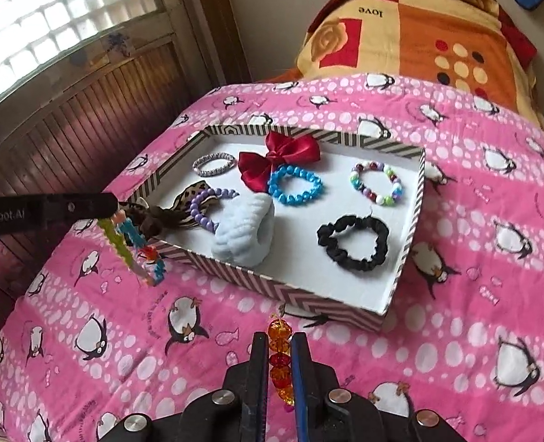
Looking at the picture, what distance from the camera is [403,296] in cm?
21.5

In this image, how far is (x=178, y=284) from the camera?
270 millimetres

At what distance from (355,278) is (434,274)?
0.247 feet

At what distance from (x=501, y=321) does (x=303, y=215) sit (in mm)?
224

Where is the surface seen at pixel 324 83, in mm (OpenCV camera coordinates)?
(99, -271, 499)

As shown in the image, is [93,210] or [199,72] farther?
[199,72]

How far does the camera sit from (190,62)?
0.709m

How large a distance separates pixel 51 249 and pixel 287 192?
520 mm

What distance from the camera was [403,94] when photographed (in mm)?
416

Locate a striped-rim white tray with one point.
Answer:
(406, 237)

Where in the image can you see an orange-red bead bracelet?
[280, 361]

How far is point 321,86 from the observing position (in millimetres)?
498

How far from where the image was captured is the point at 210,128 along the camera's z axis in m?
0.445

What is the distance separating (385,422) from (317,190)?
273mm

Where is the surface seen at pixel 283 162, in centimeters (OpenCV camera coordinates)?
(1.4, -7.5, 35.8)

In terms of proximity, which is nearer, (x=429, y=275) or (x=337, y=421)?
(x=337, y=421)

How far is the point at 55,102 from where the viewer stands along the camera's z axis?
0.416 metres

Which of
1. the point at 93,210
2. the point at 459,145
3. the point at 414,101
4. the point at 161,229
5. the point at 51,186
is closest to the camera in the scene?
the point at 93,210

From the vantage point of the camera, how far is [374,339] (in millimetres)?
195
